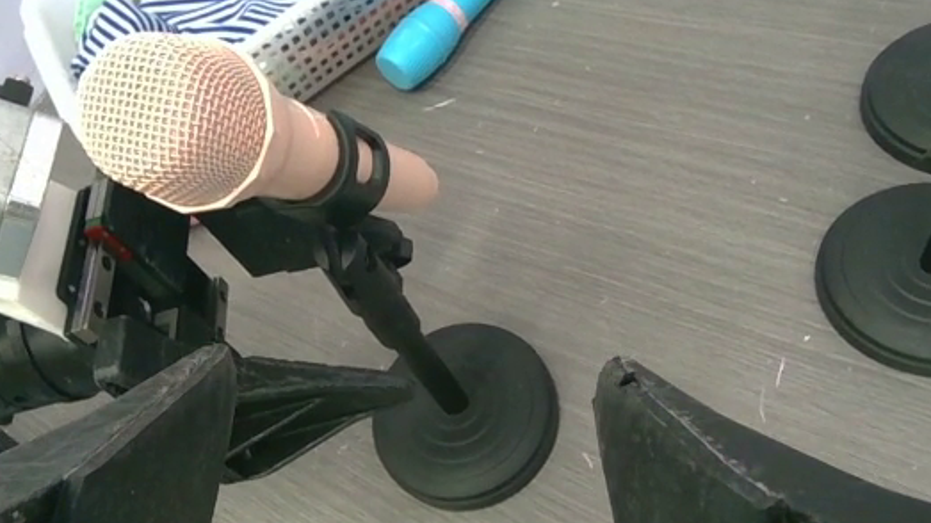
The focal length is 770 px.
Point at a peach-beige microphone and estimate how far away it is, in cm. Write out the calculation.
Position in the image: (198, 136)
Opposite edges: (171, 205), (241, 56)
Size in the image = √((241 − 171)² + (205 − 56)²) = 165 px
Physical size ≈ 4.4 cm
Depth = focal length × physical size ÷ size in the image = 770 × 4.4 ÷ 165 = 20.5 cm
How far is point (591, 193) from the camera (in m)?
0.506
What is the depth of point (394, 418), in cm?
45.6
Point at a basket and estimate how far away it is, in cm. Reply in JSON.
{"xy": [328, 32], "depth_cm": 57.3}
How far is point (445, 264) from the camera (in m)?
0.517
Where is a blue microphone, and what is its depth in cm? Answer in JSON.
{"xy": [417, 47], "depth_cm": 57.3}
